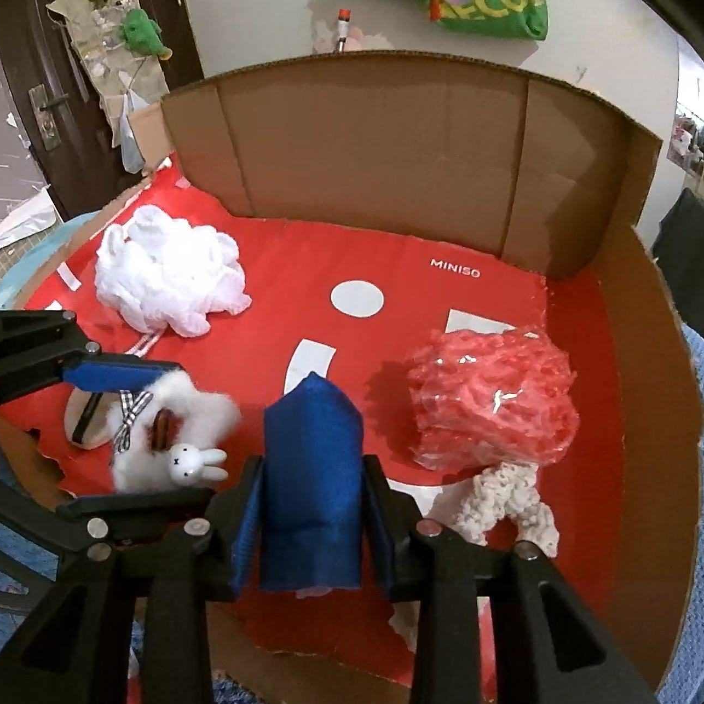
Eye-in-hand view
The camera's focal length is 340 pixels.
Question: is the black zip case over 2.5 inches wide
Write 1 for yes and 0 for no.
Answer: not in view

